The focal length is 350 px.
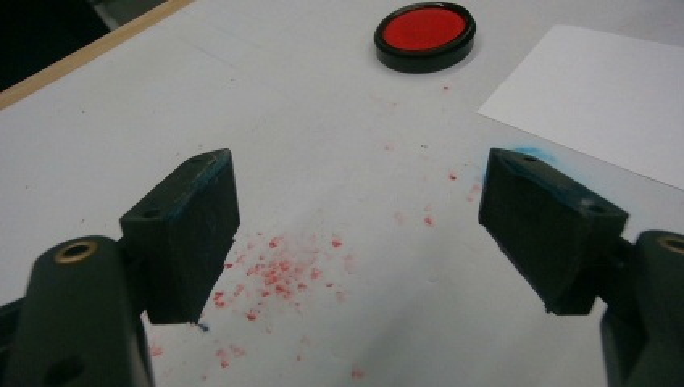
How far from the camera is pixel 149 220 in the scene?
0.230ft

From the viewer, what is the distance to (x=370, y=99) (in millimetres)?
229

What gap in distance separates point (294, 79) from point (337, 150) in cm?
8.5

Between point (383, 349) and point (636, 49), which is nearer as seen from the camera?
point (383, 349)

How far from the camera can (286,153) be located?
21.3 cm

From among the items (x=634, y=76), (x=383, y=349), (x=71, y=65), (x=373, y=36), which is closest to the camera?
(x=383, y=349)

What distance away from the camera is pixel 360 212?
17.9cm

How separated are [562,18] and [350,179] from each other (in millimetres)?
193

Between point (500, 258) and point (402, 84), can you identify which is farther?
point (402, 84)

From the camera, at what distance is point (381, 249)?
6.47 inches

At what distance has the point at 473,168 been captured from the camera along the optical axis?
0.595ft

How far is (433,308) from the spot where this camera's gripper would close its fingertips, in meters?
0.071

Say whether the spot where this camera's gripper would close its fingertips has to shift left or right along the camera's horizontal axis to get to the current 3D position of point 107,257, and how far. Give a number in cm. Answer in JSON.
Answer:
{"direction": "left", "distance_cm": 5.1}

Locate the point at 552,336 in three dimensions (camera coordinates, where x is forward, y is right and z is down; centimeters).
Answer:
(13.0, 7.9, 5.3)

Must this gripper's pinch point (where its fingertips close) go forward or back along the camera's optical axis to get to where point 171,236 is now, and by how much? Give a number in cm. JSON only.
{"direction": "back", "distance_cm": 3.6}

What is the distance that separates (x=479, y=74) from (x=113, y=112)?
27.7 cm

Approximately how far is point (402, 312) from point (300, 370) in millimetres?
47

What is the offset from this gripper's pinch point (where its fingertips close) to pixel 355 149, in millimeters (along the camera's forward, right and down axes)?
(97, 3, -22)

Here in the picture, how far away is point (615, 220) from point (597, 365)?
0.082 meters

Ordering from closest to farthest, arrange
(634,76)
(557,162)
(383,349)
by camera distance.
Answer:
(383,349) → (557,162) → (634,76)

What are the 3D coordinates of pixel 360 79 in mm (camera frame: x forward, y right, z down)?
(243, 13, -79)

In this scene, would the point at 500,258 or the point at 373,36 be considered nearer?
the point at 500,258

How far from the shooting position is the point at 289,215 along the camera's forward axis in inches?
7.30

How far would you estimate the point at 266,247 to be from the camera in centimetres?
17.6

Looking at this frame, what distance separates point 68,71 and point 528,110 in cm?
44.3

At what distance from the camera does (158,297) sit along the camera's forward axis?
76 mm

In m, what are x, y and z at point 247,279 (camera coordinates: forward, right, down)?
(0.168, -0.045, 0.041)
